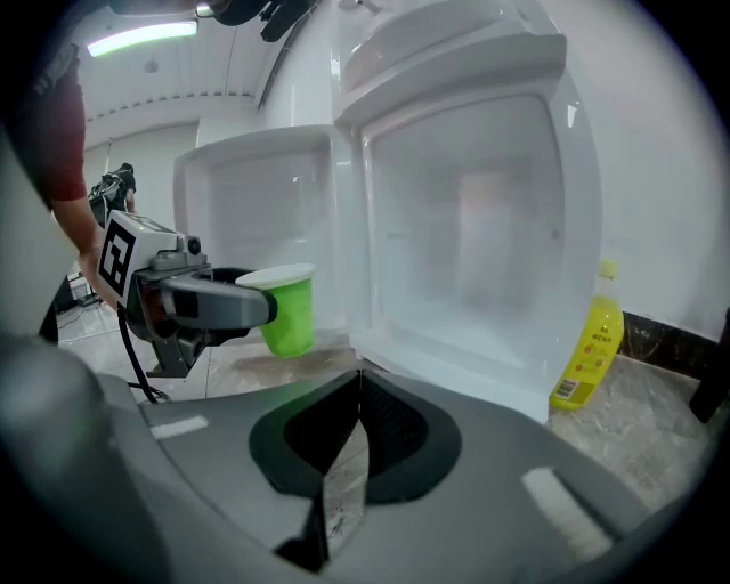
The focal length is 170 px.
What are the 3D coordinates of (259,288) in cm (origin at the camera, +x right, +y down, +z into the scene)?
(-7.4, 0.2, 11.3)

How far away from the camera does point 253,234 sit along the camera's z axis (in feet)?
0.83

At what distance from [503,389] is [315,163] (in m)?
0.41

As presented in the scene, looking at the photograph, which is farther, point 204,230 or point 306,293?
point 204,230

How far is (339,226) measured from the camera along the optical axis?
0.824ft

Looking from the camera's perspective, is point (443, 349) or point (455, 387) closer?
point (455, 387)

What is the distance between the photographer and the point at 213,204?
0.22m

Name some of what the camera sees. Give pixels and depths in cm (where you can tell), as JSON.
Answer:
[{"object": "open fridge", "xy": [456, 229], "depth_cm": 29.9}, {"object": "yellow bottle", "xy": [587, 343]}]

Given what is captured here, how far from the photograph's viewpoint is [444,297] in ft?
1.10

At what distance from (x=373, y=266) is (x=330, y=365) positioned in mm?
192

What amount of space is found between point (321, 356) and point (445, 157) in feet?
1.46

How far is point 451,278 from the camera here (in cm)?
32.7

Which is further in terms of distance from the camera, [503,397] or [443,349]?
[443,349]

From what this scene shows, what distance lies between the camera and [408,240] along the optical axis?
0.30m

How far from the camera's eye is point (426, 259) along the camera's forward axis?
0.34 m

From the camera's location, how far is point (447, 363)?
0.683 ft

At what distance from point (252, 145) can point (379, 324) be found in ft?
1.20

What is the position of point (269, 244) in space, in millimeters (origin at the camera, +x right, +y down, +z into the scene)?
(-153, -68, 262)
